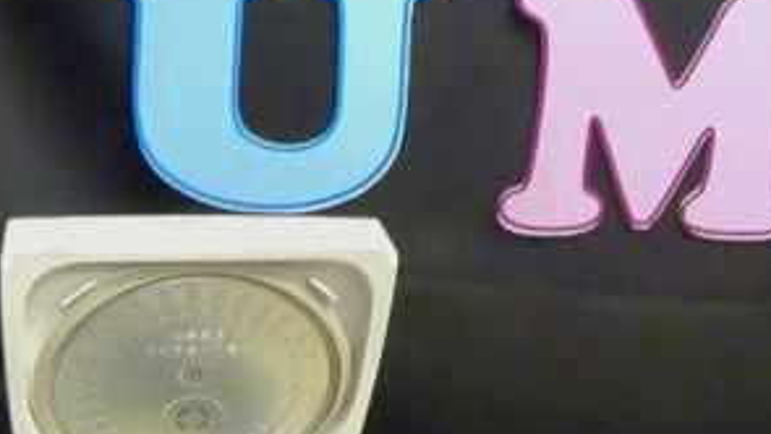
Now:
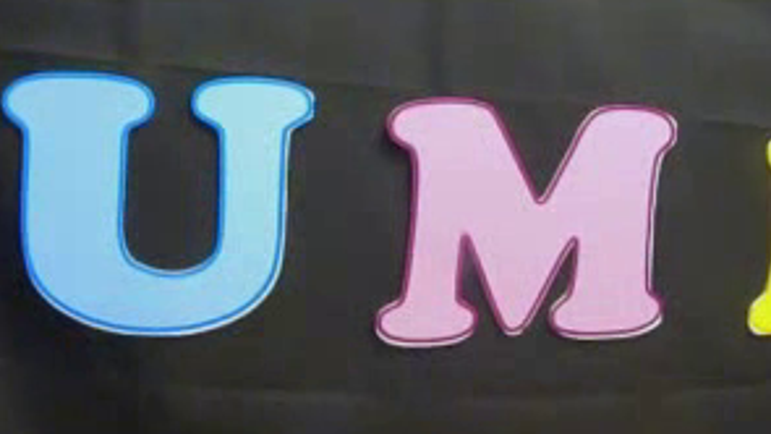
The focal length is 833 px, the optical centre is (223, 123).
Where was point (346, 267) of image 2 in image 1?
[469, 146]
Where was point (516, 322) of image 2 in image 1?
[644, 215]
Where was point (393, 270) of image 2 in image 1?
[518, 152]
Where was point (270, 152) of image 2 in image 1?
[392, 23]
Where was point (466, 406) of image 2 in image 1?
[588, 303]
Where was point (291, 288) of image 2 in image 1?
[411, 167]
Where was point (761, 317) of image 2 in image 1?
out of view
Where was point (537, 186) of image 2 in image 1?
[673, 70]
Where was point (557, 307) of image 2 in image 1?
[689, 202]
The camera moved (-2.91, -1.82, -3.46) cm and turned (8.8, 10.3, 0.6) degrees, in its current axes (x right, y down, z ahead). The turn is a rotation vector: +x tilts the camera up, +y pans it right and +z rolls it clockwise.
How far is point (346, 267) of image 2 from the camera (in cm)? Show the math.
In image 1: (469, 146)
Lens distortion: too large to triangulate
Depth by eye: about 87.1 cm
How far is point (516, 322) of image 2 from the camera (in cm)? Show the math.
In image 1: (644, 215)
Lens distortion: too large to triangulate
Depth by eye: about 86.6 cm
